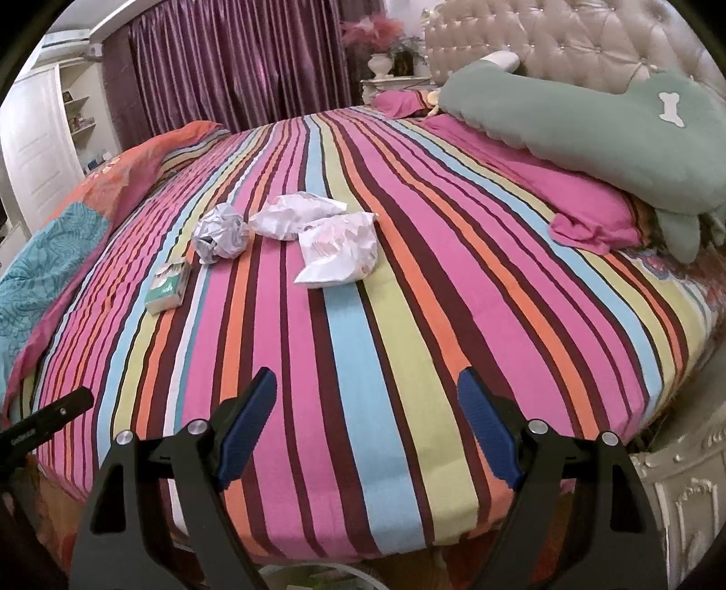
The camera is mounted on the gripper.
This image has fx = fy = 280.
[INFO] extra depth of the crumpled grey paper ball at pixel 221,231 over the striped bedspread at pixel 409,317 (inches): 2.4
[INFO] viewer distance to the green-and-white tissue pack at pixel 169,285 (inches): 10.6
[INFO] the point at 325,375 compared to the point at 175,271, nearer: point at 325,375
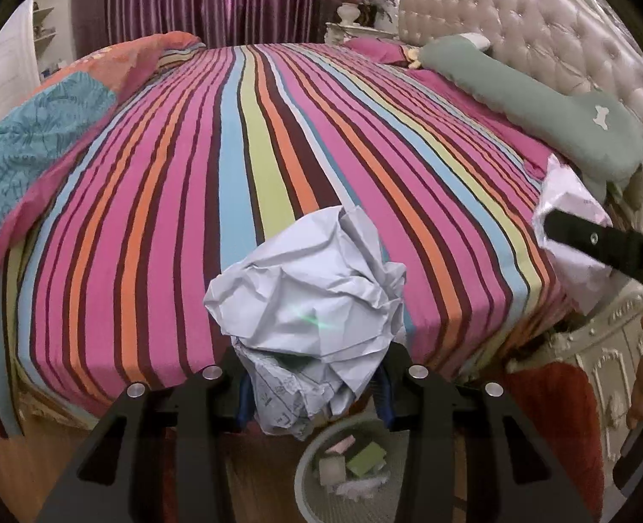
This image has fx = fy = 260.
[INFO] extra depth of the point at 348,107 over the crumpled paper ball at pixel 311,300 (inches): 13.6
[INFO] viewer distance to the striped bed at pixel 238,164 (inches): 11.2
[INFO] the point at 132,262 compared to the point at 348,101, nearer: point at 132,262
